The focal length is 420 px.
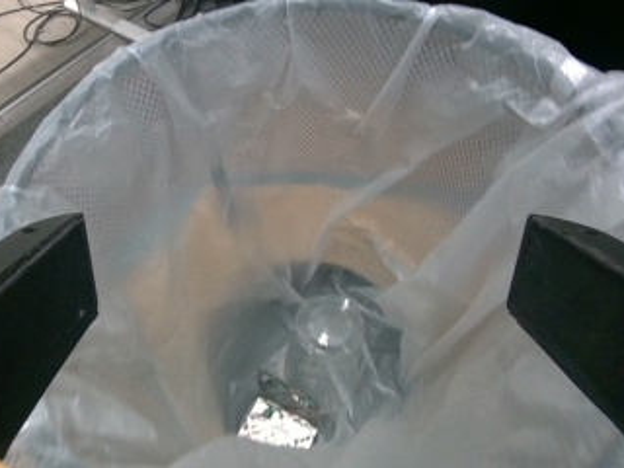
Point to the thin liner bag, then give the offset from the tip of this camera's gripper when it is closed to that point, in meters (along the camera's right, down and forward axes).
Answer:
(484, 195), offset (0.087, -0.021, 0.112)

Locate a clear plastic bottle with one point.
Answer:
(328,355)

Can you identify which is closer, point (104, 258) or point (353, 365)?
point (104, 258)

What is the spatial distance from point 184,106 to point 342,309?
24.0cm

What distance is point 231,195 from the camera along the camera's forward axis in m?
0.295

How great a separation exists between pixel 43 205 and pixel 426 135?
0.185m

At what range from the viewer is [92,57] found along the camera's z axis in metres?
1.535

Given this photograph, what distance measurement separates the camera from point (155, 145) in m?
0.215

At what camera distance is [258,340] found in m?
0.362

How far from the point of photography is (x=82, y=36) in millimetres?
1601

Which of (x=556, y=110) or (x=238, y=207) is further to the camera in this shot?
(x=238, y=207)

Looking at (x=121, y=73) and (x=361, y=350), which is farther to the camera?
(x=361, y=350)

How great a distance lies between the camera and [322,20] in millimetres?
207

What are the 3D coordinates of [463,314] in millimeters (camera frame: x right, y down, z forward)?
(85, 46, 247)

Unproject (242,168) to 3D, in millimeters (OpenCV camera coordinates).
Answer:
(-47, -44, 282)

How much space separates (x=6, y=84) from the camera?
57.73 inches

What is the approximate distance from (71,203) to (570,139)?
0.664ft

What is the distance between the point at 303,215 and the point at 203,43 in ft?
0.539

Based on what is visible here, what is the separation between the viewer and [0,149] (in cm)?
131.3
